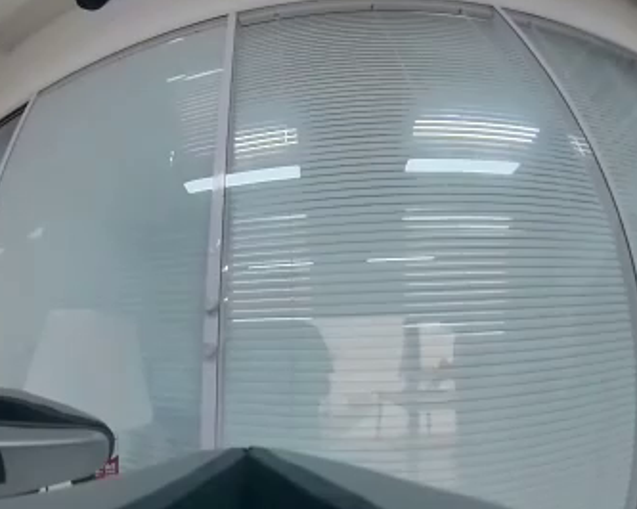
Give me the range from the camera to the spot at pixel column 448, row 249.
Approx. 0.583 m.

Range to the spot at pixel column 285, row 320?
Approx. 0.538 m.

which is nearer, the spot at pixel column 75, row 188 or the spot at pixel column 307, row 287
The spot at pixel column 307, row 287.

Give me the range from the camera to the spot at pixel column 303, row 418.
Approx. 0.475 m.

Compared with the spot at pixel column 27, row 448, is the spot at pixel column 469, row 467 farther from the camera? Write 1 for yes and 0 for no.
1

Based on this photo, what's the distance between the spot at pixel column 469, row 467 and the spot at pixel column 448, row 249?
Approx. 0.415 m.

